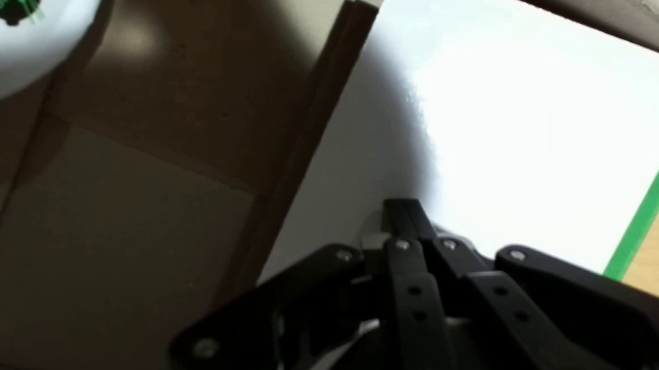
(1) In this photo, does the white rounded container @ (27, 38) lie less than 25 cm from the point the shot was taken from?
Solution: Yep
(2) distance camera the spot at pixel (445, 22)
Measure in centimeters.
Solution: 16.5
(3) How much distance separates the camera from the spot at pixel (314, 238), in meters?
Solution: 0.172
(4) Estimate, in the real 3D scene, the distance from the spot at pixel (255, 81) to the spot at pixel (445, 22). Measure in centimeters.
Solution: 10.0
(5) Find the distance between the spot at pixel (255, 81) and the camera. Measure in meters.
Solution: 0.217
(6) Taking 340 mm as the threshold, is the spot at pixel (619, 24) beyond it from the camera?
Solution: Nope
